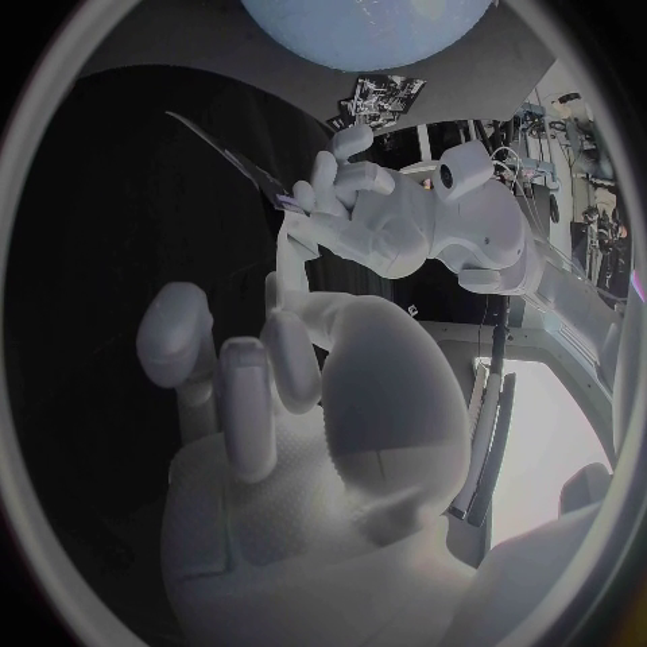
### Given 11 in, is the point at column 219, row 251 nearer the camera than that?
no

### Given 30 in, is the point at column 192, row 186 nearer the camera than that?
yes

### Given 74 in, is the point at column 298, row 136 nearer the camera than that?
yes

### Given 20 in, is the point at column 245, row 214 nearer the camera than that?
no

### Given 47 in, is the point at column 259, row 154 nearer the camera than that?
yes

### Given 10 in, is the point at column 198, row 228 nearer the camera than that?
no

